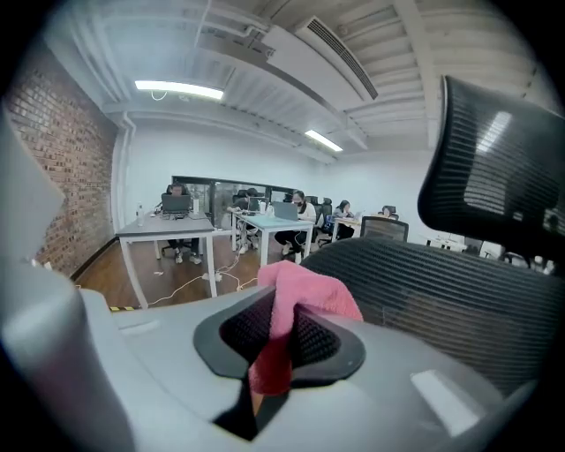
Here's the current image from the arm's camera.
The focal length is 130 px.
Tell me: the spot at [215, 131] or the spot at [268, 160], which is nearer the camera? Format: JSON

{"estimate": "spot at [215, 131]"}

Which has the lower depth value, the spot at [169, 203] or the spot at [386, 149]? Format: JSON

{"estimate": "spot at [169, 203]"}

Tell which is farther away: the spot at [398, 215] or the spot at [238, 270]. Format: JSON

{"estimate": "spot at [398, 215]"}

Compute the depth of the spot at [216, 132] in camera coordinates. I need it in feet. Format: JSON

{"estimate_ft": 7.9}

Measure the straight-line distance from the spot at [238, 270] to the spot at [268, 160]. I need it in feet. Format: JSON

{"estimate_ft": 9.2}

